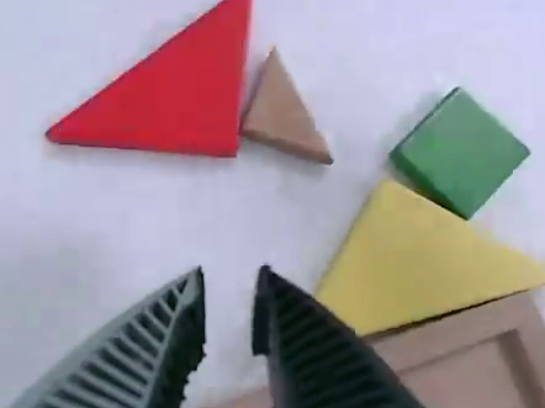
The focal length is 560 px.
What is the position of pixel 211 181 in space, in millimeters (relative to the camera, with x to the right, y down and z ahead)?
(-21, -8, 194)

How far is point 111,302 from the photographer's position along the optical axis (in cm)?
18.3

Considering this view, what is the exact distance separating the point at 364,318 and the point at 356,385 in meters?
0.09

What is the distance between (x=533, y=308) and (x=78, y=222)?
0.15 meters

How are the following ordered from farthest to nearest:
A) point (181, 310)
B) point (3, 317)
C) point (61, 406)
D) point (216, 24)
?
point (216, 24) → point (3, 317) → point (181, 310) → point (61, 406)

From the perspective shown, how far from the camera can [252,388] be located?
0.596ft

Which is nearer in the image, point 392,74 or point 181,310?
point 181,310

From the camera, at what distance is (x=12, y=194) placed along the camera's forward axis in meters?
0.19

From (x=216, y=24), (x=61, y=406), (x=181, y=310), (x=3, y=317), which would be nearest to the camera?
(x=61, y=406)

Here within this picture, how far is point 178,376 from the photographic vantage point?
4.12 inches

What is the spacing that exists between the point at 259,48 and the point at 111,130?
0.06 m

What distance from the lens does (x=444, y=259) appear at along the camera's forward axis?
0.19m

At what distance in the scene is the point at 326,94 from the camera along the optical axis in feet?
0.67

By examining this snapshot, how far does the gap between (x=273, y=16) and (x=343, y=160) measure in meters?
0.06

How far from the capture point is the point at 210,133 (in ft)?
0.63

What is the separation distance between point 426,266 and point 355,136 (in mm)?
52

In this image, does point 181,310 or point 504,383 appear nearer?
point 181,310

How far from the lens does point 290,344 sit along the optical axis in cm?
10.5

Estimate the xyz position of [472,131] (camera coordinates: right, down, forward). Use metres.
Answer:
(0.069, -0.025, 0.196)

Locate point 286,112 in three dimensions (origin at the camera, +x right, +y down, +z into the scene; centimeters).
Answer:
(0.5, -3.2, 19.8)

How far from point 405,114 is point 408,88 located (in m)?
0.01

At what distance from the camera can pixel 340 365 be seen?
0.10 meters

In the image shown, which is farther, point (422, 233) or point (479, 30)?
point (479, 30)
